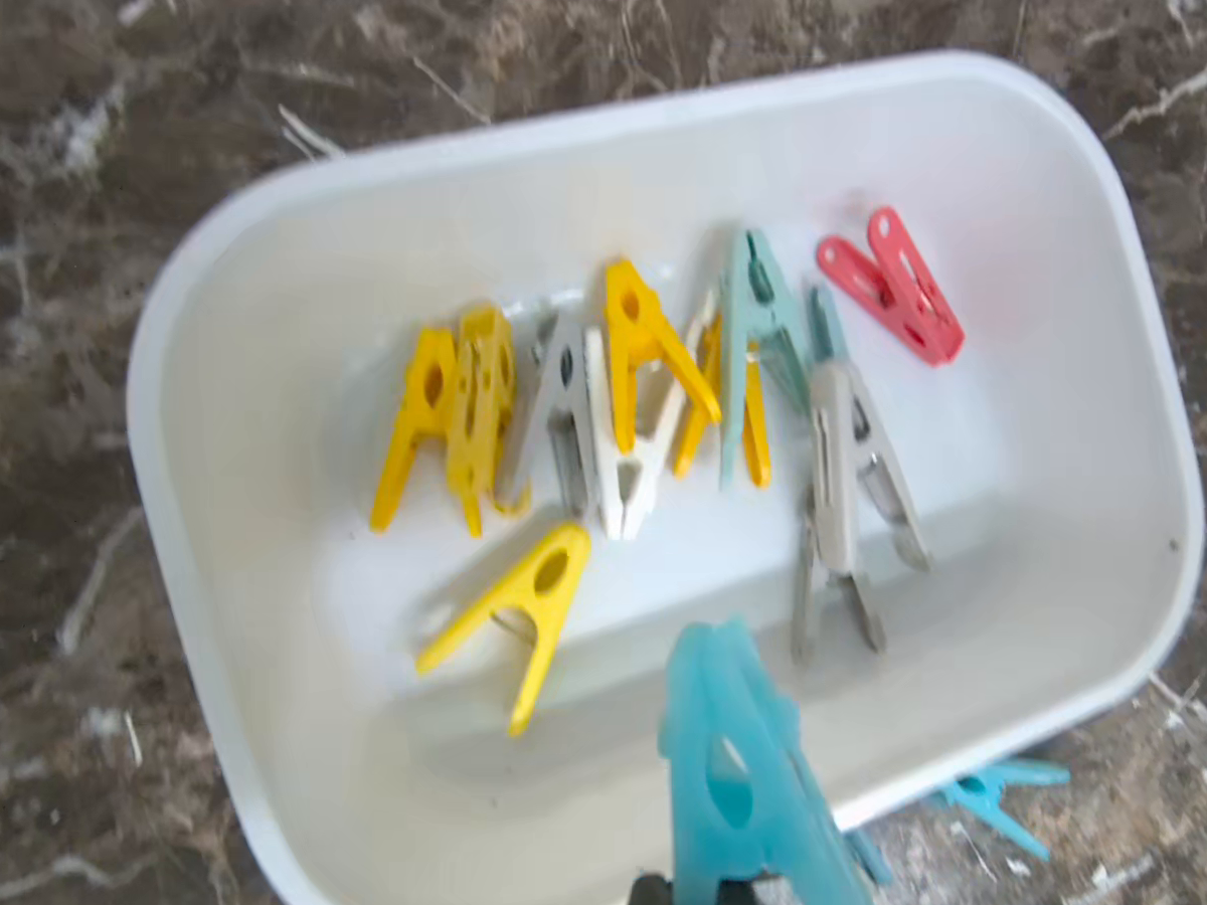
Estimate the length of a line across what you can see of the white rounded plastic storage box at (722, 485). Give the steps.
Real span ≈ 24.3 cm
Opposite edges: (180, 632), (1172, 364)
Apparent span = √((1172 - 180)² + (632 - 364)²) = 1028 px
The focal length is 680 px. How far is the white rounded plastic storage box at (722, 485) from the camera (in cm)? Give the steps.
Depth = focal length × real span / apparent span = 680 × 24.3 / 1028 = 16.1 cm
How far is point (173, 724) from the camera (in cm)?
18.5
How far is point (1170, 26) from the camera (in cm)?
27.1
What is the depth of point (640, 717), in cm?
21.0
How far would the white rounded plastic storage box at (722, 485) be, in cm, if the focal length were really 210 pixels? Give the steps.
Depth = focal length × real span / apparent span = 210 × 24.3 / 1028 = 5.0 cm
